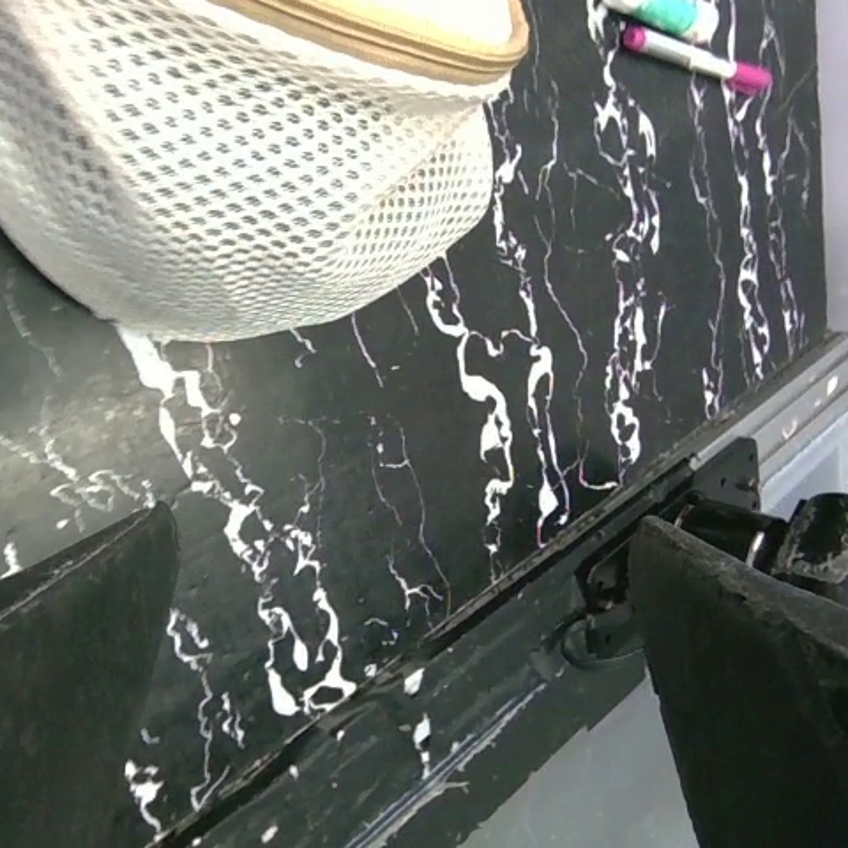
> Sweeping sideways from the photo's centre, which direction gets you to the edge without ever passing the laundry bag at (227, 154), right or left?
right
> To centre the laundry bag at (227, 154) by extending the frame, which side should I extend, left or right?
left
